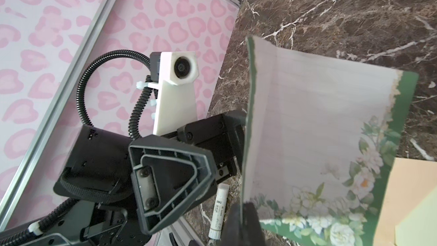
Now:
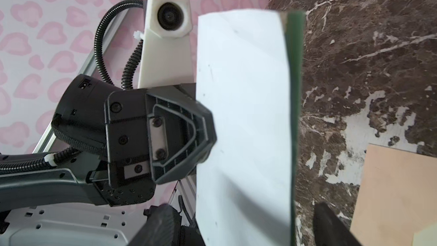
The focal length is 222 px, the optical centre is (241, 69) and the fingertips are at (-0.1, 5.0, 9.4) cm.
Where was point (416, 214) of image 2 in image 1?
[393, 210]
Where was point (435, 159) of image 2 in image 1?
[402, 159]
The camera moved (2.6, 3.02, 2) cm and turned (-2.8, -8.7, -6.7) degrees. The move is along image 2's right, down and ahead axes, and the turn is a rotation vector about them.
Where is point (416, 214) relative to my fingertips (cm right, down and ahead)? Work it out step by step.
In image 1: (393, 210)
Lens distortion: small, but non-square pixels can throw off triangulation
Estimated depth ≈ 22.2 cm
Right of the camera ≈ 17.5 cm
Down from the camera ≈ 13.6 cm
From the fingertips = (right, down, depth) − fingertips = (17.5, 13.6, 22.2) − (-0.1, 5.0, 9.4) = (17.6, 8.6, 12.8) cm
Between the fingers? no
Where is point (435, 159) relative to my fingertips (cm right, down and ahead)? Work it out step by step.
In image 1: (402, 159)
Lens distortion: small
Without the rotation = (402, 159) rotated by (2.8, 8.7, 6.7) degrees = (443, 179)
Parallax in y = 179 − 159 = 20 px
Pixels from centre = 179 − 69 = 110 px
Depth = (focal length × move down − pixels from centre × move ahead) / parallax = (222 × 3.02 − 110 × 2) / 20 = (670.44 − 220) / 20 = 450.44 / 20 = 22.5 cm
Right of the camera ≈ 19.8 cm
Down from the camera ≈ 8.6 cm
From the fingertips = (right, down, depth) − fingertips = (19.8, 8.6, 22.5) − (-0.1, 5.0, 9.4) = (19.9, 3.6, 13.1) cm
Between the fingers? no
